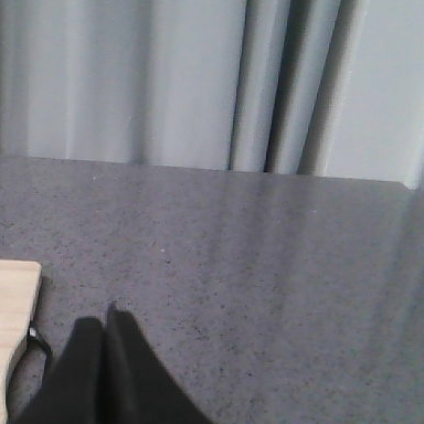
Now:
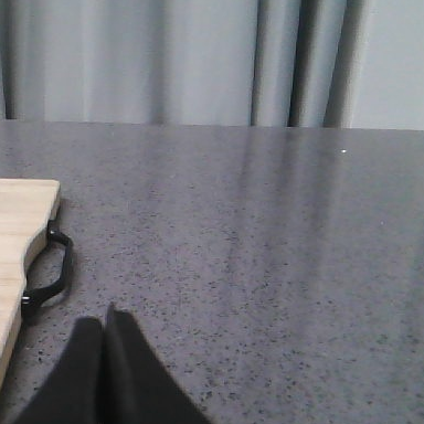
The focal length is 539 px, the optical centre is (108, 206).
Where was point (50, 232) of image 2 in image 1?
[30, 334]
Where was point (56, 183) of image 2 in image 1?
[38, 267]
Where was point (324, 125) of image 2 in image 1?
[298, 169]
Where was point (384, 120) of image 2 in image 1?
[356, 169]
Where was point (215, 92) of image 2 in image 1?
[196, 136]
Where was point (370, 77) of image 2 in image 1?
[345, 129]
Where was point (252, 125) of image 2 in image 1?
[230, 168]
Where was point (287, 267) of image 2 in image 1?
[250, 379]
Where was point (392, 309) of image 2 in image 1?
out of view
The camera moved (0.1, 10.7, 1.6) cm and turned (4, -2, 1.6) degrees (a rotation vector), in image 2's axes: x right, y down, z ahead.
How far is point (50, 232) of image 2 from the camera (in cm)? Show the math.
In image 1: (30, 334)
Lens distortion: small
With the camera's turn undone = (30, 334) rotated by (-4, 2, -1.6) degrees = (52, 376)
Parallax in y = 376 - 232 = 144 px
Pixels from centre = 376 - 206 = 170 px
Depth = (focal length · move down - pixels from centre · move ahead) / parallax = (539 · 10.7 - 170 · 1.6) / 144 = (5767.3 - 272) / 144 = 5495.3 / 144 = 38.2 cm
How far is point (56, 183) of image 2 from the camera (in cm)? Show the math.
In image 1: (38, 267)
Lens distortion: small
With the camera's turn undone = (38, 267) rotated by (-4, 2, -1.6) degrees = (59, 307)
Parallax in y = 307 - 183 = 124 px
Pixels from centre = 307 - 206 = 101 px
Depth = (focal length · move down - pixels from centre · move ahead) / parallax = (539 · 10.7 - 101 · 1.6) / 124 = (5767.3 - 161.6) / 124 = 5605.7 / 124 = 45.2 cm
